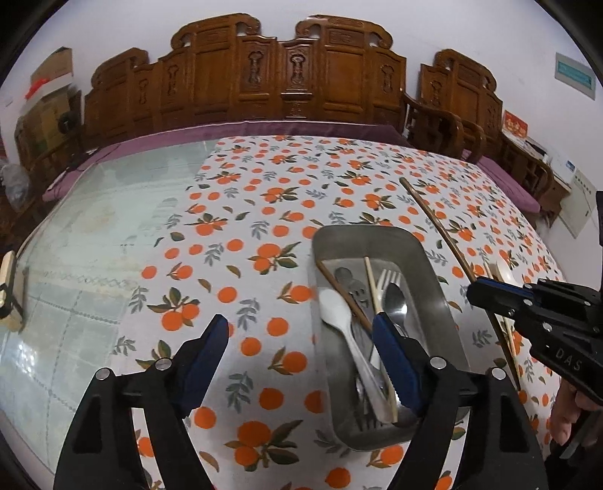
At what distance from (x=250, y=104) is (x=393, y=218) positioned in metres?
1.072

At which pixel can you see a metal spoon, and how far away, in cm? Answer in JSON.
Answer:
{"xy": [396, 302], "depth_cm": 22.4}

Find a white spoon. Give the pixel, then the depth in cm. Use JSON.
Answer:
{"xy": [339, 313], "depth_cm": 20.7}

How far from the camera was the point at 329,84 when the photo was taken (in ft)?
3.146

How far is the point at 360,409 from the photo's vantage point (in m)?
0.166

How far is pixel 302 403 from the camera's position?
17.1 cm

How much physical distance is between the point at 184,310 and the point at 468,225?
0.475m

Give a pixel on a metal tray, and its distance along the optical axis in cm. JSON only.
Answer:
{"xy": [433, 279], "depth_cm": 20.4}

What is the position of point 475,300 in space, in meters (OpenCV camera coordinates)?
(0.124, 0.031, 0.129)

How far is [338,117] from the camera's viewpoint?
105.5 centimetres

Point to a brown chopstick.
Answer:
(432,216)

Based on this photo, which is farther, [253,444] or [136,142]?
[136,142]

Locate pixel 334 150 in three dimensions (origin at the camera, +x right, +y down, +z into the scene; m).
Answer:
(0.080, -0.256, 0.514)

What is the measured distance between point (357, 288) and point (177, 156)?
0.531m

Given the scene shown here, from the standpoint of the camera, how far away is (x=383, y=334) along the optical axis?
0.098 meters

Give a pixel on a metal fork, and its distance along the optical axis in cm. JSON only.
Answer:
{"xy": [388, 281], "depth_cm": 23.5}

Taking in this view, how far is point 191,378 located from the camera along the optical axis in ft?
0.230

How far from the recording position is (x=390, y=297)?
0.227m

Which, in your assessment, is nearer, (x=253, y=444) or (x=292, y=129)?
(x=253, y=444)

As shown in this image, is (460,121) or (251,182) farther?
(460,121)

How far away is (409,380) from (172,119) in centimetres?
147.2

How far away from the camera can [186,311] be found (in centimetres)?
22.4
